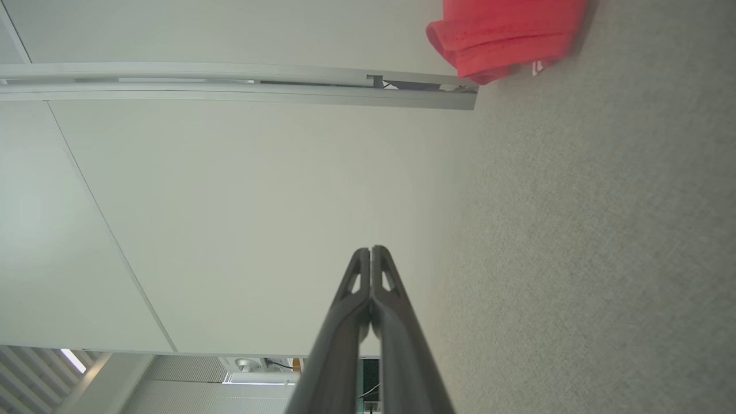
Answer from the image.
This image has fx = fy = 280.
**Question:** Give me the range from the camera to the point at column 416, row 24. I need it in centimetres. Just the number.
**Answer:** 56.0

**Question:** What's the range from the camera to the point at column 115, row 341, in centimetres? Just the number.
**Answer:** 105.8

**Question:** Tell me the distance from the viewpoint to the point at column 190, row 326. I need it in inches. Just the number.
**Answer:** 40.6

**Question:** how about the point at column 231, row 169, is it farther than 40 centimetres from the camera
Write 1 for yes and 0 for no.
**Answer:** 1

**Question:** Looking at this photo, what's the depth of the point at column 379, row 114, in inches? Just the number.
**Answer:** 25.5

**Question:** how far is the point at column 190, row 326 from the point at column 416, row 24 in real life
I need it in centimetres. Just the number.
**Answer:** 119.7

